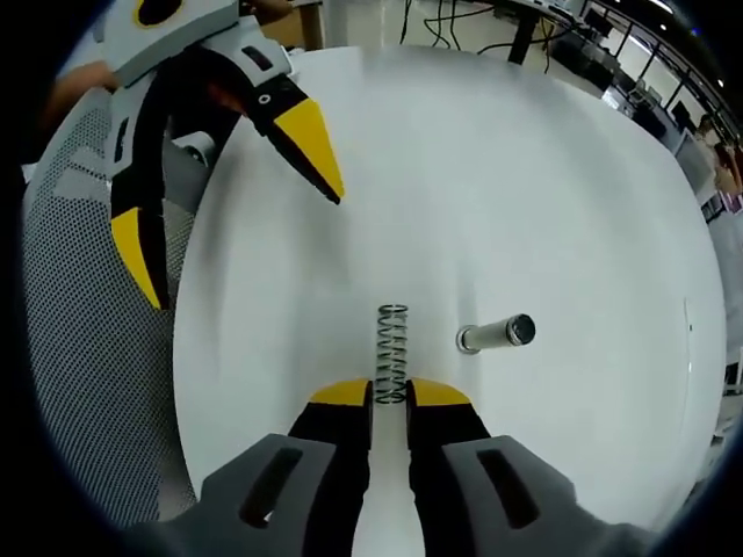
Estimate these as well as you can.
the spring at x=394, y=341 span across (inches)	0.6
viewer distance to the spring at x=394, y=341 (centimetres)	12.3
